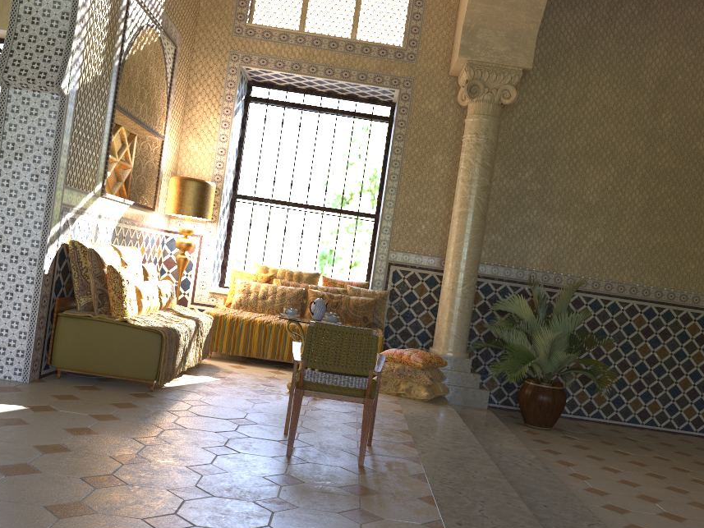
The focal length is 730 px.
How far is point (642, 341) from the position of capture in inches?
506

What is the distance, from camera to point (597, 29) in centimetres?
1290

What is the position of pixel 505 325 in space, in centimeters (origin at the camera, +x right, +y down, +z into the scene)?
(237, 95, 1113)

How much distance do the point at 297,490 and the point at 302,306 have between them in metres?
6.89

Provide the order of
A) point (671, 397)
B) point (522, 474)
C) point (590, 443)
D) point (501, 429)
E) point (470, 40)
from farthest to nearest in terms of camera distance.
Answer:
1. point (671, 397)
2. point (470, 40)
3. point (590, 443)
4. point (501, 429)
5. point (522, 474)

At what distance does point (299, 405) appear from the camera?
653 cm

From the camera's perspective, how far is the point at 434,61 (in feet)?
42.3

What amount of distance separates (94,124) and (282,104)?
17.9ft

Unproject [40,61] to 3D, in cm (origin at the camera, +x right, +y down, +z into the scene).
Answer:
(-326, -211, 778)

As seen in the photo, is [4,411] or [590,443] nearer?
[4,411]

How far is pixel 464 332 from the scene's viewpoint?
1198cm

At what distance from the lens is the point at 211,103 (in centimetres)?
1288

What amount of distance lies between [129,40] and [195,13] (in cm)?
338

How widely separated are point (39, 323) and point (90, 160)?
82.2 inches

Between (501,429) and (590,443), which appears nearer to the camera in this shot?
(501,429)

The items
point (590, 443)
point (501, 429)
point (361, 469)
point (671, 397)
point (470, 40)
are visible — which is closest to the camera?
point (361, 469)

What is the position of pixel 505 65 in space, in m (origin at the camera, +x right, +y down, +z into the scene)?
(2.49, -3.21, 11.83)

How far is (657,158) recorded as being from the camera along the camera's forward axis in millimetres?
12882

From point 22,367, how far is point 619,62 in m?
10.8

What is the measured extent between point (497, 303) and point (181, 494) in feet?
25.3

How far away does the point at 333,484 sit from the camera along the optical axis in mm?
5711

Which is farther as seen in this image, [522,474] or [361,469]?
[522,474]

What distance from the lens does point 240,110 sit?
13.4m
